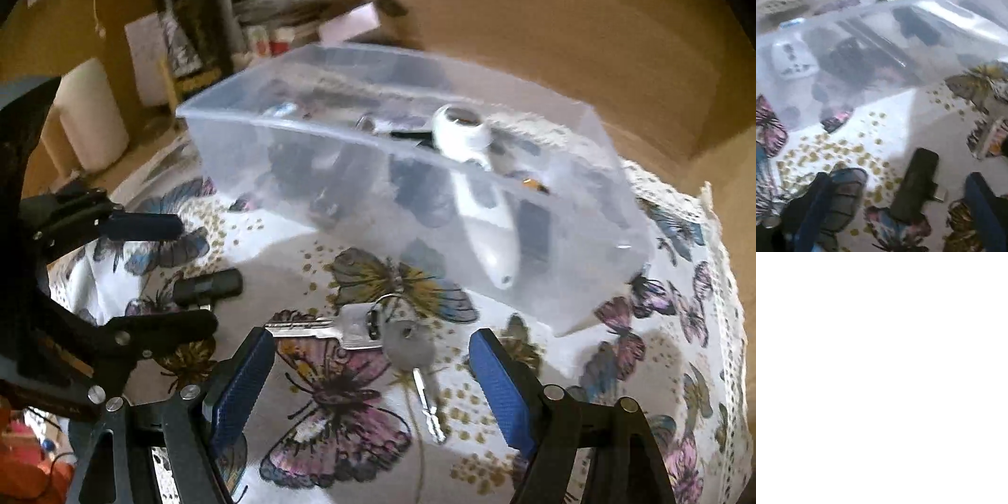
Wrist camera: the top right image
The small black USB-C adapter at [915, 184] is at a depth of twelve centimetres.
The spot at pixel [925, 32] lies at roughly thirteen centimetres from the camera.
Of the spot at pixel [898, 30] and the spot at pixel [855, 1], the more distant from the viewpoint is the spot at pixel [855, 1].
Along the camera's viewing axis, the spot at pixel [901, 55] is thirteen centimetres out.
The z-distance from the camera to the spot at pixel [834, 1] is twenty-five centimetres.
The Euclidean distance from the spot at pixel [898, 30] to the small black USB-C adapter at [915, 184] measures eight centimetres.
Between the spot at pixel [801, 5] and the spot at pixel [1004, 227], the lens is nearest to the spot at pixel [1004, 227].
